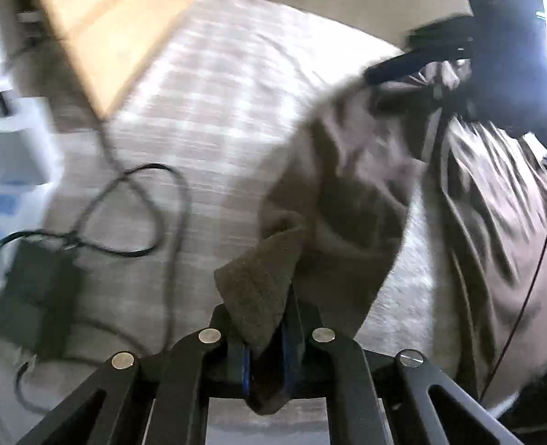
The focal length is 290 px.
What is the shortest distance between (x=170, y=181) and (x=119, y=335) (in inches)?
4.51

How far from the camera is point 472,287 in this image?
234mm

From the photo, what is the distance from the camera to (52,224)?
154 millimetres

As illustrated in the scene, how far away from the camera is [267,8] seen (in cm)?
35.2

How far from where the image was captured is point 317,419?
0.543ft

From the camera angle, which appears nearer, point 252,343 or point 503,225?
point 252,343

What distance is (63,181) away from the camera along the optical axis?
0.17 meters

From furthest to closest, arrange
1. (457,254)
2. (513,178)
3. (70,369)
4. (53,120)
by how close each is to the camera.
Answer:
1. (513,178)
2. (457,254)
3. (53,120)
4. (70,369)

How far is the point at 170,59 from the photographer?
249 mm

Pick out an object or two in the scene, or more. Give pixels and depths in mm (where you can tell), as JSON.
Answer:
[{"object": "brown garment", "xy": [365, 187]}, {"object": "striped bed cover", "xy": [217, 90], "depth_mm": 248}, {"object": "black box", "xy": [36, 289]}]

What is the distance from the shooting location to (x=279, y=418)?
15.9 cm

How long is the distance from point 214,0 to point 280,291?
431 mm

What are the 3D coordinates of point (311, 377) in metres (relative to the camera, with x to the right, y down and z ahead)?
(0.010, 0.042, 0.069)

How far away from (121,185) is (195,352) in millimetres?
158

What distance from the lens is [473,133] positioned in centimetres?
35.6

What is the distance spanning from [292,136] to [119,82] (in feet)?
0.54

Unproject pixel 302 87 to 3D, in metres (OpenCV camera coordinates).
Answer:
(0.032, -0.146, 0.285)

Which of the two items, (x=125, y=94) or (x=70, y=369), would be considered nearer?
(x=70, y=369)
